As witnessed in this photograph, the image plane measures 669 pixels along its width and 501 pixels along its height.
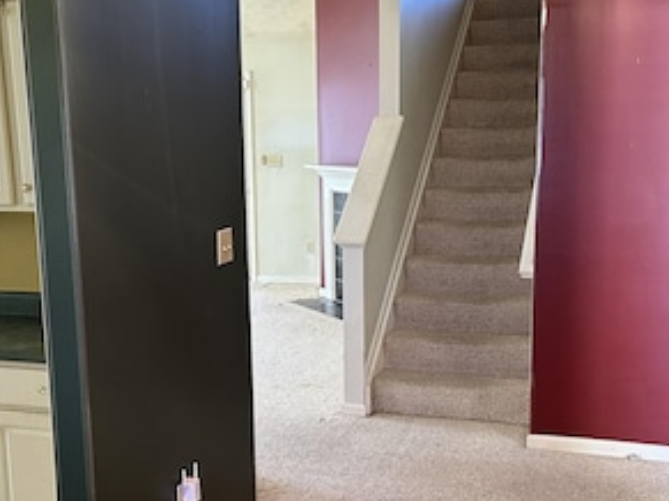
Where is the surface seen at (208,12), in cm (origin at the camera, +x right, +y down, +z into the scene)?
(-39, -72, 306)

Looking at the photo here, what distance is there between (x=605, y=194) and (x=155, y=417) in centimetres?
224

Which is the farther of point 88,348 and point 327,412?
point 327,412

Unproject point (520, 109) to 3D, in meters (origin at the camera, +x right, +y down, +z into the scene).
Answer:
(1.08, -0.81, 5.95)

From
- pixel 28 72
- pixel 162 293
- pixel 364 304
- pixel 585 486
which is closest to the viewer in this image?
pixel 28 72

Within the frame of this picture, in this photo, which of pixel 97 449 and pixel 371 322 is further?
pixel 371 322

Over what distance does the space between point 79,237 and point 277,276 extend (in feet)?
19.5

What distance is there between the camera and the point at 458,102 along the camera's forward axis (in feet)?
20.0

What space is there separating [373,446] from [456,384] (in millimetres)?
646

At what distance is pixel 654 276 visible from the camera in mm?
4162

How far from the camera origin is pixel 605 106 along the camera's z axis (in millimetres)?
4131

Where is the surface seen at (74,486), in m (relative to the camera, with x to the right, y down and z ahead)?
(-0.67, 0.61, 2.49)

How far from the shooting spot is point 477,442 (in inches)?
180

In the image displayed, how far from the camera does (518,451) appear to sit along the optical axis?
4434 millimetres

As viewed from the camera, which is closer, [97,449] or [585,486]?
[97,449]

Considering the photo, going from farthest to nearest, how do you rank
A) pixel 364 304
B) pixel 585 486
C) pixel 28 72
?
pixel 364 304, pixel 585 486, pixel 28 72

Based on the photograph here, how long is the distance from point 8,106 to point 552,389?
8.61ft

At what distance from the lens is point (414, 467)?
424 cm

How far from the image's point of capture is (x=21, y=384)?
2.91 m

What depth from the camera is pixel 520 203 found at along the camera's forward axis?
215 inches

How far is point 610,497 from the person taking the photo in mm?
3913

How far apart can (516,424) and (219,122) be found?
239 cm

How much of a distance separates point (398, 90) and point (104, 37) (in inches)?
116
